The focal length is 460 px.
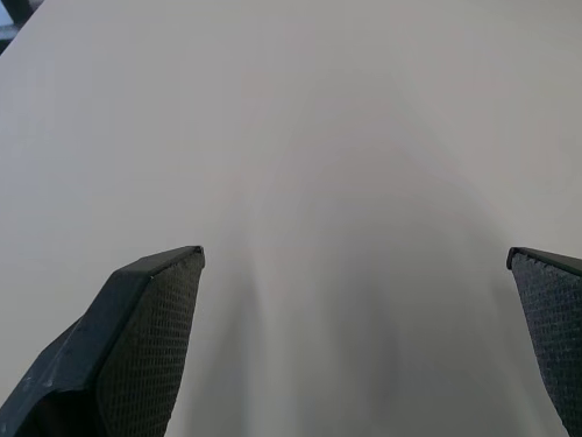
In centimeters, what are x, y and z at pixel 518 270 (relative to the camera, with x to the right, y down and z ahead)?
(4.8, 1.1, 9.4)

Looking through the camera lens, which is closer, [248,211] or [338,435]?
[338,435]

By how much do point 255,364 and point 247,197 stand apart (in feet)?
0.194

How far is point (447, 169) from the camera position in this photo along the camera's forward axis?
155 millimetres

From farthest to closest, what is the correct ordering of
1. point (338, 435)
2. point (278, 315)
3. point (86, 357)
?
point (278, 315) → point (338, 435) → point (86, 357)

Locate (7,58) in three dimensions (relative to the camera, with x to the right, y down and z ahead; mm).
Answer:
(-143, -81, 240)

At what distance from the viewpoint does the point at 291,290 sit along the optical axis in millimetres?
132

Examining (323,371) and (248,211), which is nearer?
(323,371)

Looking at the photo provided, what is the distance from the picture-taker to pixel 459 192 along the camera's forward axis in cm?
14.7

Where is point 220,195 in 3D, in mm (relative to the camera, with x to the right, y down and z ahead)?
(-24, -8, 159)

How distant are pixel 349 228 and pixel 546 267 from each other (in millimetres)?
67

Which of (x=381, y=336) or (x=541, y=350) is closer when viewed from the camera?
(x=541, y=350)

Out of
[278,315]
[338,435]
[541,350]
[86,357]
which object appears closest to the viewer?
[86,357]

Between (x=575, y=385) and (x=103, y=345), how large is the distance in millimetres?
74

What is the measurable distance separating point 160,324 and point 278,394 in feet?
0.158

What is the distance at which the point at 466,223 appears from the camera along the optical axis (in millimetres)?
138

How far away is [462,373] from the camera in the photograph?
0.350 feet

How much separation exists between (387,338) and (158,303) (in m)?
0.065

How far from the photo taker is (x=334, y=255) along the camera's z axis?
138 millimetres

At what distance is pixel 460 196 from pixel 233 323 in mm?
81

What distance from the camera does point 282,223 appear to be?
0.148m

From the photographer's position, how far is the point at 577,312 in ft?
0.238

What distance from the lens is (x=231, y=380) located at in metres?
0.116
